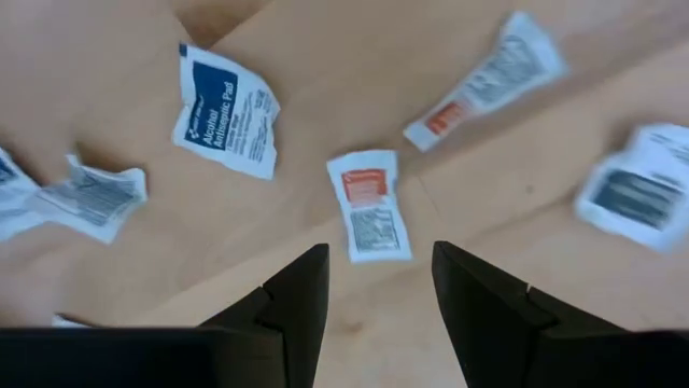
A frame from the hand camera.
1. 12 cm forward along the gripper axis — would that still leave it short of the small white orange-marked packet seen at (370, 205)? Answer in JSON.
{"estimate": false}
